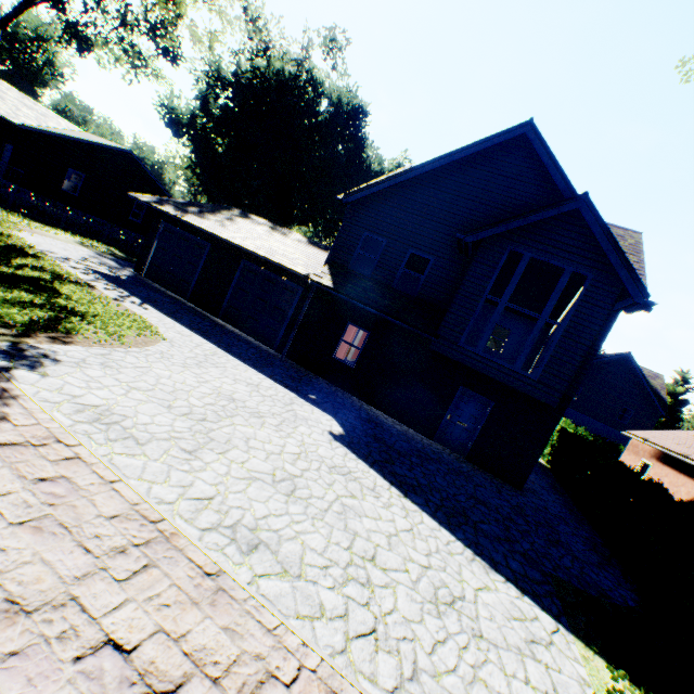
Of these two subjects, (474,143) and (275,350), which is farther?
(275,350)

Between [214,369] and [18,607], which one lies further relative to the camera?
[214,369]

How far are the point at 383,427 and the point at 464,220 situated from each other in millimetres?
7980

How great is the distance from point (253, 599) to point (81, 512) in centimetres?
195

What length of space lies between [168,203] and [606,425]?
43.9 m

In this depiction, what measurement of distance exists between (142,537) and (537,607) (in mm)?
5998

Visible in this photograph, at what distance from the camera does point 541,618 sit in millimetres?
5379

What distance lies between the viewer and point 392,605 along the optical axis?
4.25 m

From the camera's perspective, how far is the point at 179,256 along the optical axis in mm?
17203

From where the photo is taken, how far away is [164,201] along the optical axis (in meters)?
17.6

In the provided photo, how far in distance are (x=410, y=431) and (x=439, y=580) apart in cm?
750

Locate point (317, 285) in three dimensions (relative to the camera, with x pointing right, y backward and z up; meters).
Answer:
(-1.11, -12.92, 2.28)

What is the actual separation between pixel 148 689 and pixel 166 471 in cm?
263

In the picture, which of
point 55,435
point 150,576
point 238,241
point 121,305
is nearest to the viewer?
point 150,576

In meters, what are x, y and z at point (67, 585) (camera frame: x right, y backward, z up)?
(-2.28, -2.83, -1.94)

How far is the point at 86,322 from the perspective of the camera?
8328 millimetres

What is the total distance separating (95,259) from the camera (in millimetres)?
16500

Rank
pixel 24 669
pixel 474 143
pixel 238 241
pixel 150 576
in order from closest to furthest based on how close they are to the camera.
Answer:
pixel 24 669
pixel 150 576
pixel 474 143
pixel 238 241

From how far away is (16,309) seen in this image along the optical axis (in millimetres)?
7363

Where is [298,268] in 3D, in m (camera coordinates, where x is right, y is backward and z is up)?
(-1.91, -13.77, 3.12)

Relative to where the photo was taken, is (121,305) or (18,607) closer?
(18,607)

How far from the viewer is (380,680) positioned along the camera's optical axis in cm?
330

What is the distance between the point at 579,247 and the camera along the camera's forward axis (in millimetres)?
10367
